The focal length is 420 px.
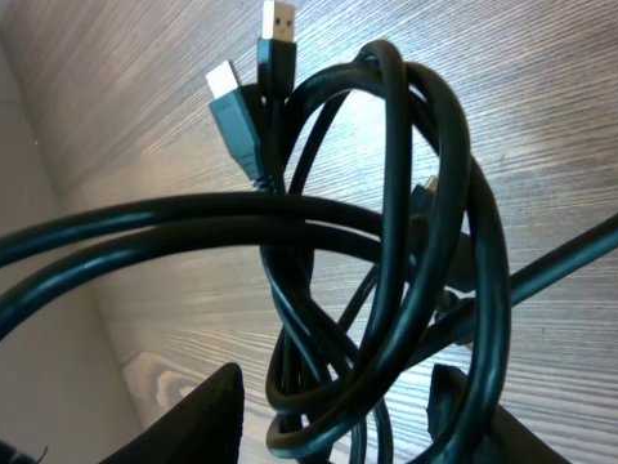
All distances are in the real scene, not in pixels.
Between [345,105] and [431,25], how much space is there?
8.0cm

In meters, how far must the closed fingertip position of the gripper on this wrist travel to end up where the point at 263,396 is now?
0.420

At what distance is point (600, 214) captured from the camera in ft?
0.691

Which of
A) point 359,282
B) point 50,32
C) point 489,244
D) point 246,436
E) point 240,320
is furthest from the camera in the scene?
point 50,32

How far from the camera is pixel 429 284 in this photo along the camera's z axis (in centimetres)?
7.4

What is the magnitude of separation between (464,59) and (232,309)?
35.0 cm

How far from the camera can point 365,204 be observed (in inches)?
12.33

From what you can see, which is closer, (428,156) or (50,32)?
(428,156)

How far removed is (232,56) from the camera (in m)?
0.364

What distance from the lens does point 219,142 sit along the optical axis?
1.340ft

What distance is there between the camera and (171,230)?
8.5 centimetres

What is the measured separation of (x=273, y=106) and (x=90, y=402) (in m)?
0.779

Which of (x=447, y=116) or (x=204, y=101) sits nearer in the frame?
(x=447, y=116)

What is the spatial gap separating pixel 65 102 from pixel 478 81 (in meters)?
0.591

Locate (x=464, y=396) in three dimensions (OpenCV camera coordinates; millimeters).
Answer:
(27, 29, 71)

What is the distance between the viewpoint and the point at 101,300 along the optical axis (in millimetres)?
741

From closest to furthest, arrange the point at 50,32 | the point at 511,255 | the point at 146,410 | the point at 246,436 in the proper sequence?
the point at 511,255 → the point at 246,436 → the point at 50,32 → the point at 146,410

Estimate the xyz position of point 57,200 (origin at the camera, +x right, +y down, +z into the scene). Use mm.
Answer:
(-426, -54, 741)

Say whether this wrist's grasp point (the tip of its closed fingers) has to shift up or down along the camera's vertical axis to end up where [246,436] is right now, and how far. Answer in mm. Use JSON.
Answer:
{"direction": "down", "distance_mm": 225}

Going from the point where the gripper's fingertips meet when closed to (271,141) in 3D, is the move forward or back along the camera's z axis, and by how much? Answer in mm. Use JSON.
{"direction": "forward", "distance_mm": 46}

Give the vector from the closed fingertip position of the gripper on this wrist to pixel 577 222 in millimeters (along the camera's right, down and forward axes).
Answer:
(142, -40, 125)

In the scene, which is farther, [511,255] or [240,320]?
[240,320]

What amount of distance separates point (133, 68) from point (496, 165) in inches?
16.03

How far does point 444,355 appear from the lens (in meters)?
0.300

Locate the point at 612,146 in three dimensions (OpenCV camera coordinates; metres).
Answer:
(0.154, -0.044, 0.199)

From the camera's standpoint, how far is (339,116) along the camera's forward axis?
1.008ft

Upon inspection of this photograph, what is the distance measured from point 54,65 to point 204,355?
0.449m
